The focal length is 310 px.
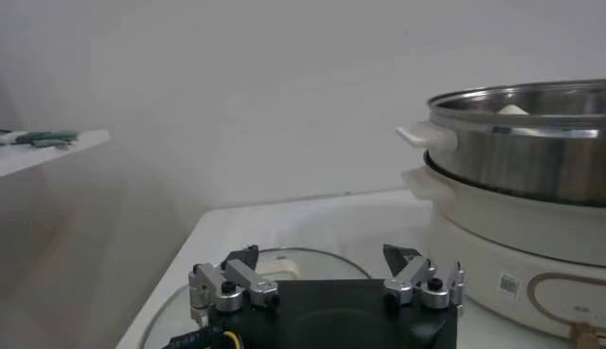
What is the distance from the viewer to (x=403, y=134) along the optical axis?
0.351 m

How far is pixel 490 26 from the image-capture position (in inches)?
23.39

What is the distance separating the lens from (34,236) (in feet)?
2.369

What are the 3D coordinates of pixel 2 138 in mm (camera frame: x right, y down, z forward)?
(-471, -64, 486)

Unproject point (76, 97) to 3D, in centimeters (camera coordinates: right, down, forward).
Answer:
(-45.6, -16.5, 62.1)

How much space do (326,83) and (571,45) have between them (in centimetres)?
49.0

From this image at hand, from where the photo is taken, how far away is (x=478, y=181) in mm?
296

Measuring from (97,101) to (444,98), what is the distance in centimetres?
64.4

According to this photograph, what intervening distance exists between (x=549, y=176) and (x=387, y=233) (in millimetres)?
295

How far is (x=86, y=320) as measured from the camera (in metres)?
0.809

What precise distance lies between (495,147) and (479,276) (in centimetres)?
13.7

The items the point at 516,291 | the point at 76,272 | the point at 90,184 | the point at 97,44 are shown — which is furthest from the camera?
the point at 76,272

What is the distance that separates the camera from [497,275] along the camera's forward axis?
0.301 metres

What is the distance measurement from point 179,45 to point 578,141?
2.019 feet

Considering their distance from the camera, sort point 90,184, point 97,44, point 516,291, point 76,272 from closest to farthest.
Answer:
point 516,291, point 97,44, point 90,184, point 76,272

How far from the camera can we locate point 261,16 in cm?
58.0

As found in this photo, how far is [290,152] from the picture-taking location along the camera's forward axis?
2.206 feet

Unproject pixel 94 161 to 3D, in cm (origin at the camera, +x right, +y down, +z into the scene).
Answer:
(-45.0, -3.9, 66.8)

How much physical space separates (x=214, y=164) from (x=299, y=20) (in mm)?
337

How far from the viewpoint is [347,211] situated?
24.61 inches

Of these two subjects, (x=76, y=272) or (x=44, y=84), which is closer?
(x=44, y=84)

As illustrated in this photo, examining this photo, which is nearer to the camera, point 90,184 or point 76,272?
point 90,184
